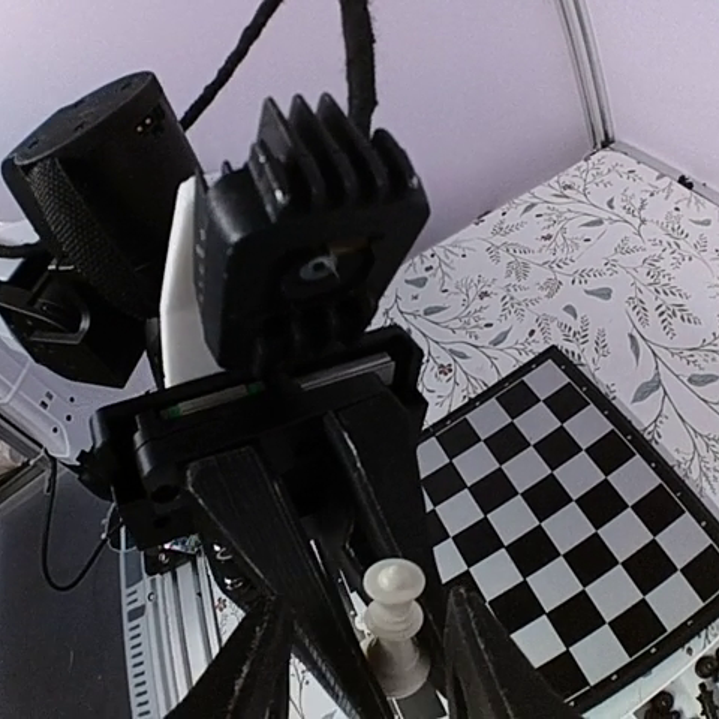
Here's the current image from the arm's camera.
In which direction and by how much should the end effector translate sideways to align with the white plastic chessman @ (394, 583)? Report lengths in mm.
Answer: Roughly 6 mm to the right.
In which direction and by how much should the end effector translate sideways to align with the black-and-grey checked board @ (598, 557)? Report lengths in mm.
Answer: Roughly 172 mm to the right.
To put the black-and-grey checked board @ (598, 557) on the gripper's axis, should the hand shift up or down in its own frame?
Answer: Move down.
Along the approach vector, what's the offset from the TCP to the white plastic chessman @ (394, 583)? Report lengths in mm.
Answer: About 5 mm.
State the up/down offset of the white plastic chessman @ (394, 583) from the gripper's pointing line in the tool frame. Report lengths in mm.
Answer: 5 mm up in the wrist view.
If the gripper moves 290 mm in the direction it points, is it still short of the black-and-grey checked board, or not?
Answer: No.
